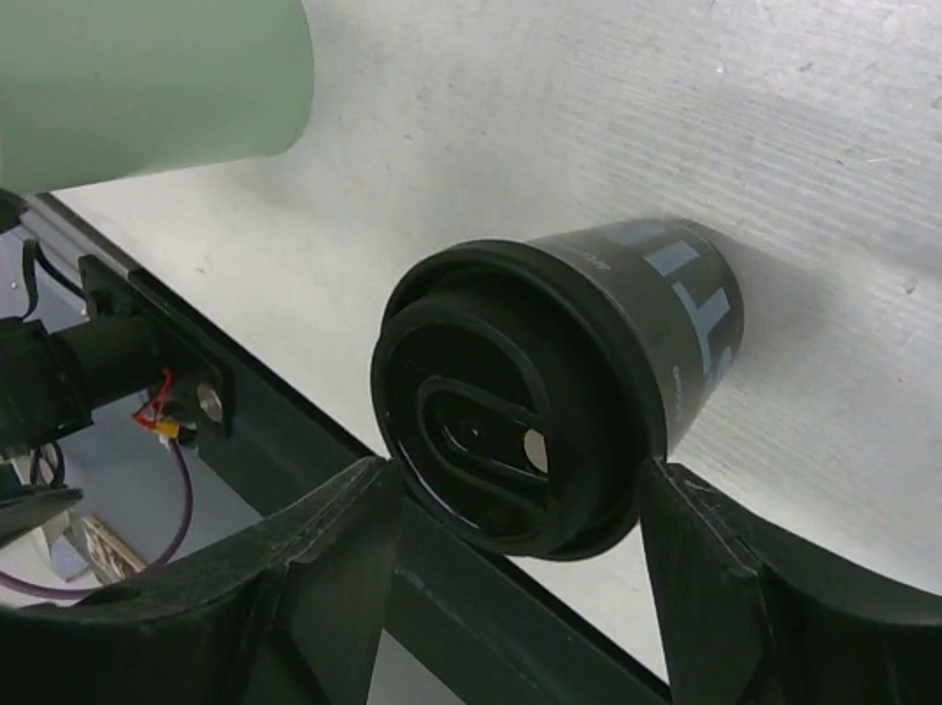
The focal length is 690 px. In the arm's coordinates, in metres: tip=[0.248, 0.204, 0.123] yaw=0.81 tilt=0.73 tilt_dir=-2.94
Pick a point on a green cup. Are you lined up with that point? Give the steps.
Green cup: at (127, 56)
Spot straight below the gripper: (533, 425)
Offset right in the image: about -0.214 m
Offset up in the image: about 0.065 m
Image right, in the arm's axes = (cos(yaw), sin(yaw)) = (cos(0.81), sin(0.81)) = (0.689, 0.724)
Image up, in the arm's axes = (-sin(yaw), cos(yaw)) = (-0.724, 0.689)
Move = offset right * image right + offset up * image up = -0.214 * (0.689, 0.724) + 0.065 * (-0.724, 0.689) = (-0.195, -0.110) m
Target = tip + move = (0.248, 0.204) + (-0.195, -0.110) = (0.053, 0.094) m
Distance to move = sqrt((-0.195)^2 + (-0.110)^2) = 0.224 m
Lined up (within 0.02 m)? 0.224 >= 0.02, so no
